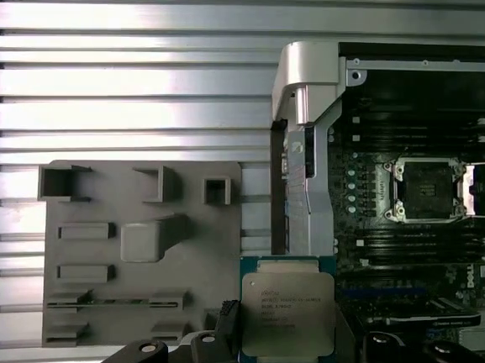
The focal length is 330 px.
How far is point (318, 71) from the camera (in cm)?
22.8
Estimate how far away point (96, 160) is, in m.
0.380
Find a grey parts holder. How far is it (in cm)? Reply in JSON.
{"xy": [143, 235], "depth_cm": 24.1}
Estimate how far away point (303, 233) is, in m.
0.254
